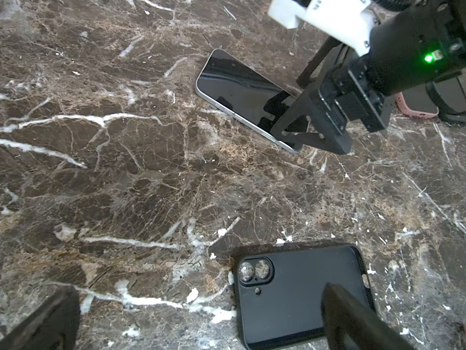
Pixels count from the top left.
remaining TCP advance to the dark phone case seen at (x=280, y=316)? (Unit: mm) 81 mm forward.
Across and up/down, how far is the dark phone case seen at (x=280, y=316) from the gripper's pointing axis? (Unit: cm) Go 7.6 cm to the right and 13.3 cm down.
